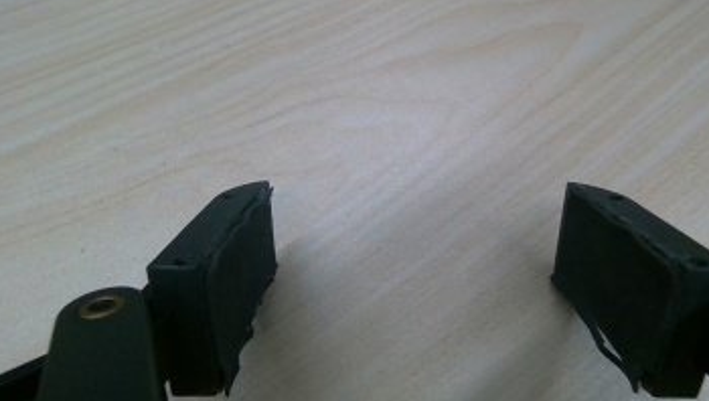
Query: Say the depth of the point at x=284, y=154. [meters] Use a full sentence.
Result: The point at x=284, y=154 appears at a camera distance of 0.124 m.
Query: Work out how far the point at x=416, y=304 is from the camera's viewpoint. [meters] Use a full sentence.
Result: In camera coordinates, the point at x=416, y=304 has a depth of 0.103 m.
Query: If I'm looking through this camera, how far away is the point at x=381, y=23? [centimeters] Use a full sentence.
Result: The point at x=381, y=23 lies at roughly 14.7 cm from the camera.
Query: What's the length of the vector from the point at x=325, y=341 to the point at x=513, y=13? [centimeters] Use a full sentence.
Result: The direct distance between the point at x=325, y=341 and the point at x=513, y=13 works out to 12.4 cm.
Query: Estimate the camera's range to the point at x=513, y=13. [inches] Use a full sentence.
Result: The point at x=513, y=13 has a depth from the camera of 5.8 in.
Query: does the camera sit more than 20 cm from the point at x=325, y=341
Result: nope
